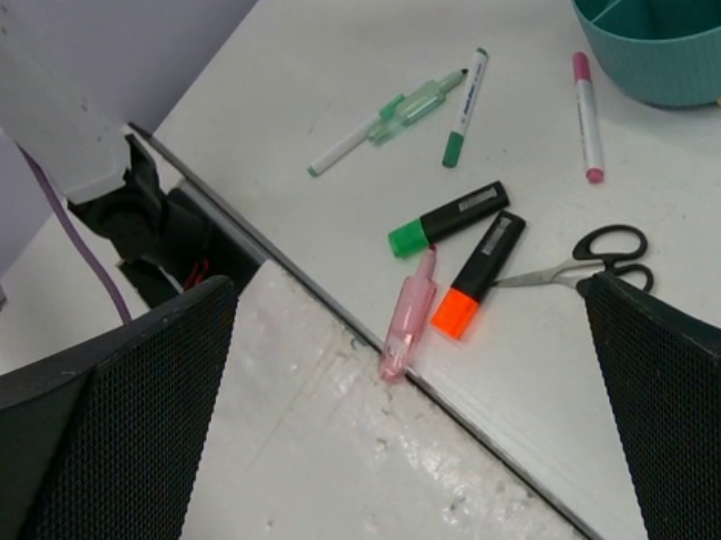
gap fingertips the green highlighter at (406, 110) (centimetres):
43.3
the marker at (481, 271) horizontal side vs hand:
right
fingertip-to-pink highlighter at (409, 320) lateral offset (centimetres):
0.4 left
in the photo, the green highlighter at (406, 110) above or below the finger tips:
above
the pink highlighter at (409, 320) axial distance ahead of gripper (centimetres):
14.3
